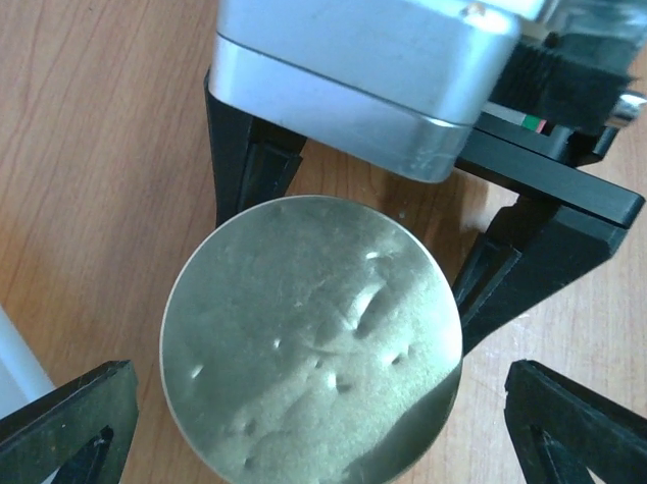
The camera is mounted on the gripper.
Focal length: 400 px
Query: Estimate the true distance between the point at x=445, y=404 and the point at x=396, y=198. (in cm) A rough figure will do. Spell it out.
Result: ten centimetres
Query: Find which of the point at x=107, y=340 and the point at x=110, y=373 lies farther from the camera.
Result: the point at x=107, y=340
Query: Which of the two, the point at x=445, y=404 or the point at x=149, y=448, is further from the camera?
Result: the point at x=149, y=448
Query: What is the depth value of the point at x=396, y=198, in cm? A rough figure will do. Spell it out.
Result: eighteen centimetres
